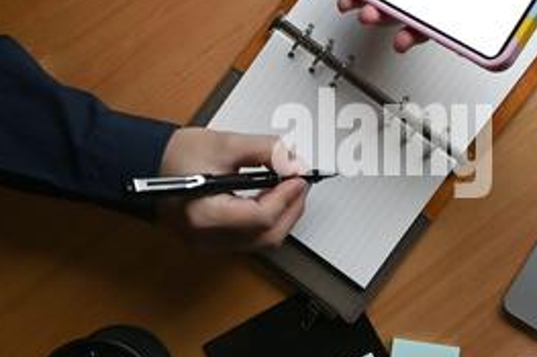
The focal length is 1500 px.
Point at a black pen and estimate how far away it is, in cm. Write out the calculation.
Pixel: (217, 182)
Edges: (127, 188), (335, 174)
Size in the image = √((335 − 127)² + (188 − 174)²) = 208 px
True size ≈ 14.2 cm
Distance from the camera = focal length × true size / size in the image = 1500 × 14.2 / 208 = 102.4 cm
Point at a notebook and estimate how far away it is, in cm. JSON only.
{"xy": [368, 54], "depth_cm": 109.8}
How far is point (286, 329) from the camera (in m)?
1.092
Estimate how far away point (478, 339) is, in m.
1.090
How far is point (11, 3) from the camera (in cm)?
110.9
